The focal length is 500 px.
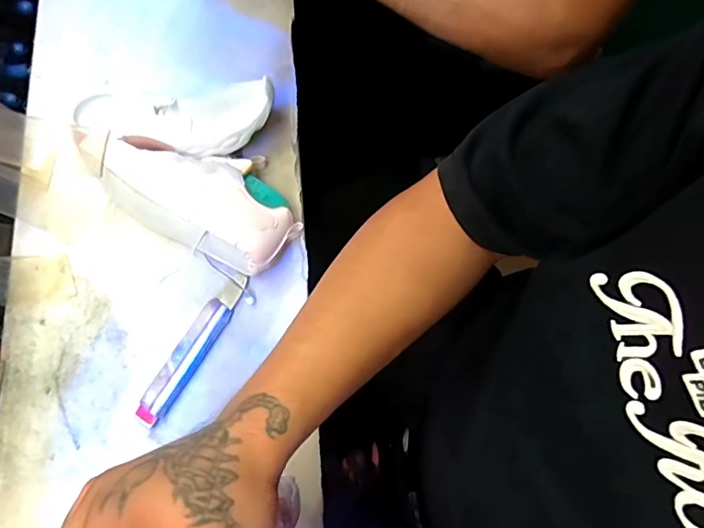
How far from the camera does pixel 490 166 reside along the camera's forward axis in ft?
1.08

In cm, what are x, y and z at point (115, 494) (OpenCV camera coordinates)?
(-11.5, 11.2, 24.3)

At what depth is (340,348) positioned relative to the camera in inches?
12.28

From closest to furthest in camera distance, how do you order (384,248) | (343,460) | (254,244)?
1. (384,248)
2. (254,244)
3. (343,460)

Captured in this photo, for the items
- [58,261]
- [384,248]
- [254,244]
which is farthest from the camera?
[58,261]

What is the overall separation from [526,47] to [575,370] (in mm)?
311

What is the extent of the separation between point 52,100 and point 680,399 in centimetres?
61.9

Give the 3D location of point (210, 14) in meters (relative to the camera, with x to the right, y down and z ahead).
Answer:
(-0.168, -0.295, 0.590)

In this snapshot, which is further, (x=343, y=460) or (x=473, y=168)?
(x=343, y=460)

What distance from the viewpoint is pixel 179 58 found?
0.57 metres

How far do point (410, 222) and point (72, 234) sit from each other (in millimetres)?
359

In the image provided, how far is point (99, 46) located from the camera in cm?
57.2

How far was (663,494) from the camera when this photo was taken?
23.8cm

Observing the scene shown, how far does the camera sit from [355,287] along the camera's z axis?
0.32 meters

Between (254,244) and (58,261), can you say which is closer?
(254,244)

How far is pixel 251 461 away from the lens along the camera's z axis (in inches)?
10.61

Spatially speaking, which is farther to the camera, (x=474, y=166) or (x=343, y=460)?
(x=343, y=460)

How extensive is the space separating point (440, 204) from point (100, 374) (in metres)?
0.36

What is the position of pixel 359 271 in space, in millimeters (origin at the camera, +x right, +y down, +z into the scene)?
(5, 5, 327)

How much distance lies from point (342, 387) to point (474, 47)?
1.140 feet

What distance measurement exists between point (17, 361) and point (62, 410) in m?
0.07

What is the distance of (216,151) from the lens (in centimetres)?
49.2

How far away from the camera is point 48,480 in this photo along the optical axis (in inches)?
17.68
